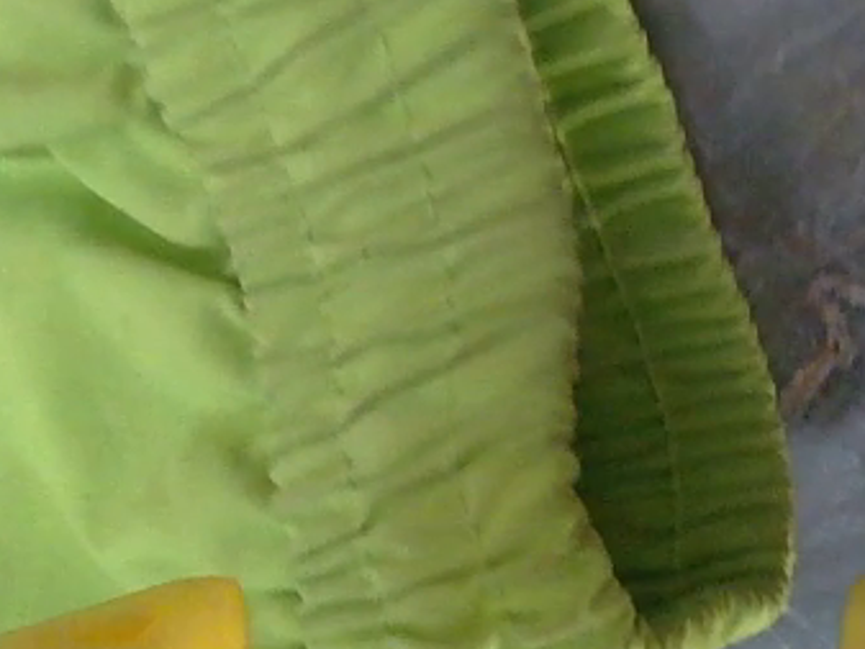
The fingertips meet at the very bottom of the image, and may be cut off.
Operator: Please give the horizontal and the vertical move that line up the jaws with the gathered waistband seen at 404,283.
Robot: Left by 0.6in / up by 1.0in
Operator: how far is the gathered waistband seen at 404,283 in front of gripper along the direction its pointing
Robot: 0.9in
